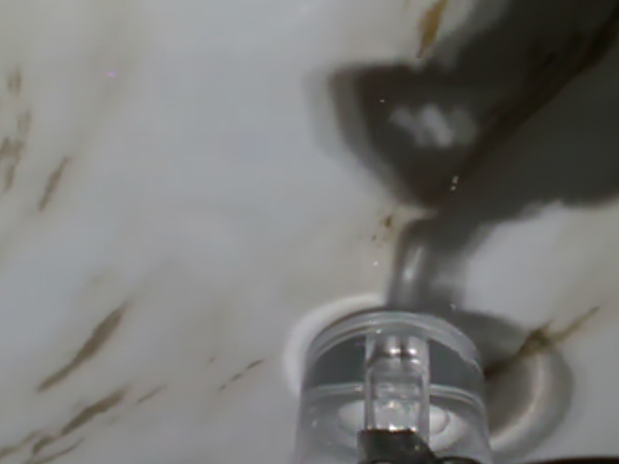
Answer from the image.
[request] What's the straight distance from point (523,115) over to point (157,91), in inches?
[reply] 4.7 inches.
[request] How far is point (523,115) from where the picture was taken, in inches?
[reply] 10.7 inches.
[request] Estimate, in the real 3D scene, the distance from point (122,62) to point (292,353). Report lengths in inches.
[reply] 5.5 inches.
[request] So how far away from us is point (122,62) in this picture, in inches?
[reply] 10.6 inches.
